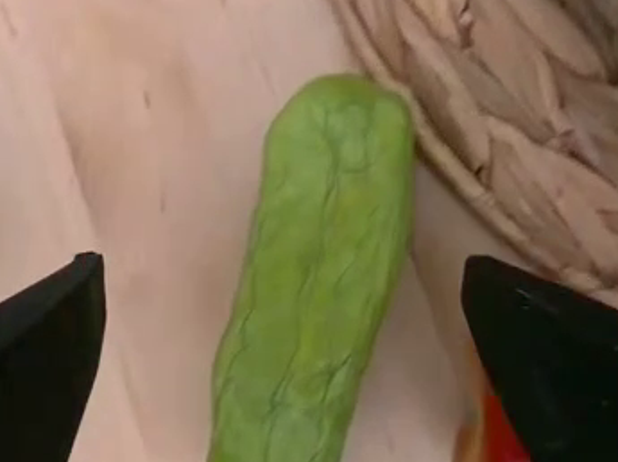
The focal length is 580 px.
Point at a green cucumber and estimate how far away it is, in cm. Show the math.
Location: (334, 210)
Edge pixels: (241, 277), (385, 310)
Apparent size = √((385 − 241)² + (310 − 277)²) = 148 px
Actual size ≈ 3.6 cm
Depth = focal length × actual size / apparent size = 580 × 3.6 / 148 = 14.1 cm
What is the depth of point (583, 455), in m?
0.08
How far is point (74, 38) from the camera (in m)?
0.20
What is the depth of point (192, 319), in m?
0.18
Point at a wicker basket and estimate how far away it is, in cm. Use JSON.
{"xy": [615, 113], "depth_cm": 15.5}
